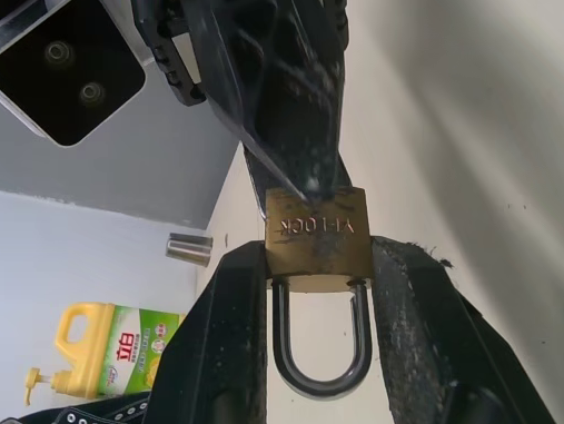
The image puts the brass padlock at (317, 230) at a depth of ten centimetres.
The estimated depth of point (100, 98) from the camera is fifteen centimetres.
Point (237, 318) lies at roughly seven centimetres from the camera.
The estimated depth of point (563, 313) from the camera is thirteen centimetres.
